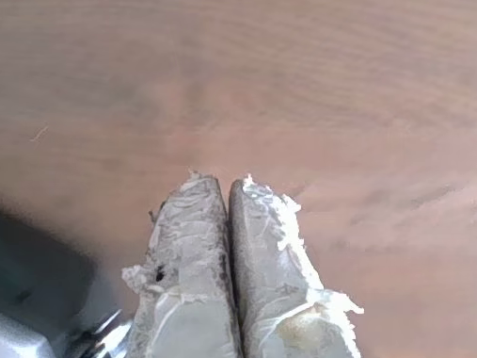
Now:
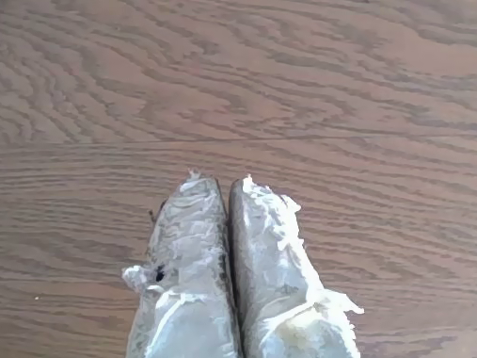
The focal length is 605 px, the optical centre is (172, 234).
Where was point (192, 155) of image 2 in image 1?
out of view
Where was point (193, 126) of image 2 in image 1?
out of view
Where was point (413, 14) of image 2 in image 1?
out of view
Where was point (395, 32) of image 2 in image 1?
out of view
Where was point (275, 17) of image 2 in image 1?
out of view
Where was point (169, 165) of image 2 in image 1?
out of view
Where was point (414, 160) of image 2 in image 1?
out of view
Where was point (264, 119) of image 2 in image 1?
out of view
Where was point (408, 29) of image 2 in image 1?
out of view
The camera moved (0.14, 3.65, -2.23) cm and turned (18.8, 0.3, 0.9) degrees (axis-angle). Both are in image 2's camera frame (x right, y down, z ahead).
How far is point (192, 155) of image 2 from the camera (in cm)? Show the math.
In image 1: out of view, so can't triangulate
Depth by eye ≈ 54.9 cm
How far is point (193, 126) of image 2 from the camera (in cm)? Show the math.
In image 1: out of view, so can't triangulate
Depth by eye ≈ 54.3 cm
